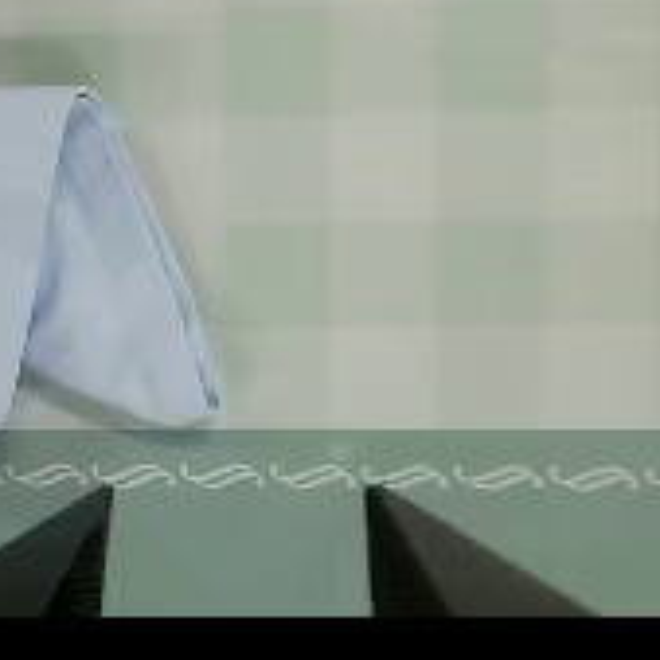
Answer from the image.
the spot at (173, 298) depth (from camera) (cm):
34.2
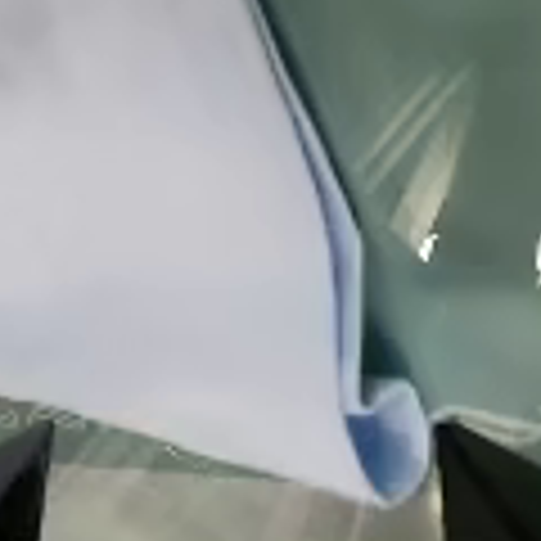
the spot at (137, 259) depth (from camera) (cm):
20.8
